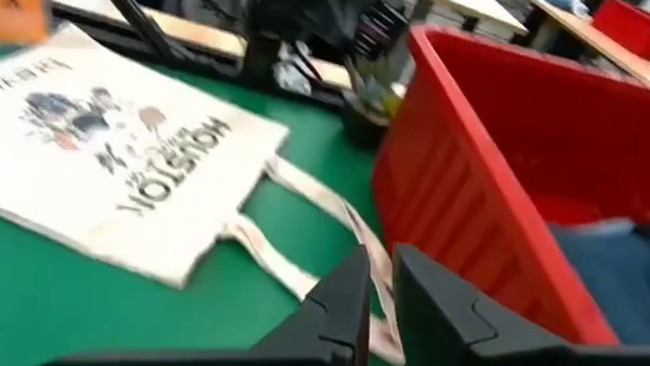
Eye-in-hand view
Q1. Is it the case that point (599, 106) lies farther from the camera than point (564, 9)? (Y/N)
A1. N

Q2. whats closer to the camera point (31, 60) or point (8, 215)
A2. point (8, 215)

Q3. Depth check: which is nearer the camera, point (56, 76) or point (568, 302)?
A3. point (568, 302)

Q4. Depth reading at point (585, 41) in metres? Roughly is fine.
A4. 2.61

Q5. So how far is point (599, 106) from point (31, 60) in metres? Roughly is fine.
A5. 0.76

